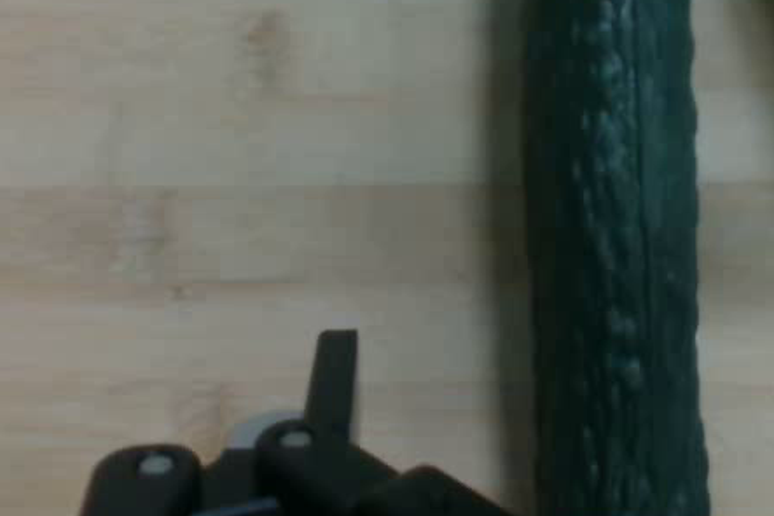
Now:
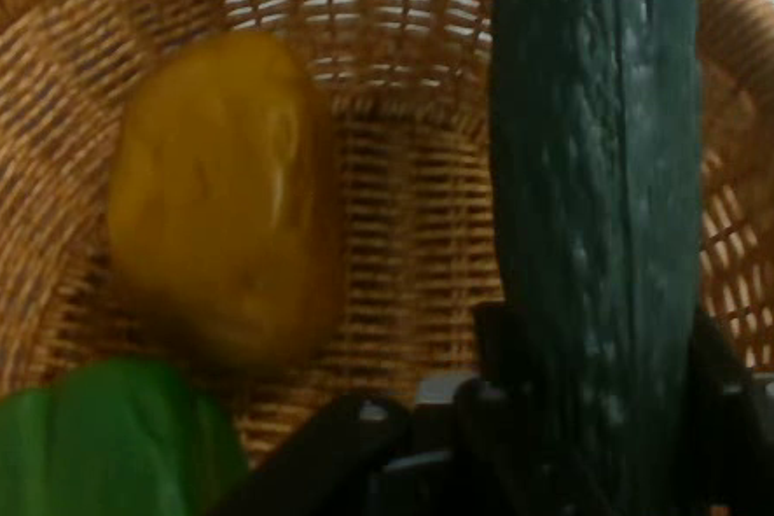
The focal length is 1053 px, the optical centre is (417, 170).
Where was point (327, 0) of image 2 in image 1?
out of view
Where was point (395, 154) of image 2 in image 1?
out of view
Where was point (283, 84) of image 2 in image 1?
out of view
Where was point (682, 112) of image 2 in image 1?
moved
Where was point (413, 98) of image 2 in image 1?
out of view
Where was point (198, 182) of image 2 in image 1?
out of view
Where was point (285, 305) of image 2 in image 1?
out of view
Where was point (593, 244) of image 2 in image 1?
moved
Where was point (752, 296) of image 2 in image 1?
out of view
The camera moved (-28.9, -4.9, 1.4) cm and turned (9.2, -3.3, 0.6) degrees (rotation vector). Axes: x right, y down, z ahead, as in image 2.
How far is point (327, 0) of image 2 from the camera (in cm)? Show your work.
Same point in image 1: out of view, so can't triangulate
Depth by eye ≈ 29.6 cm
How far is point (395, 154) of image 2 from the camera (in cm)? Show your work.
Same point in image 1: out of view, so can't triangulate
Depth by eye ≈ 30.2 cm
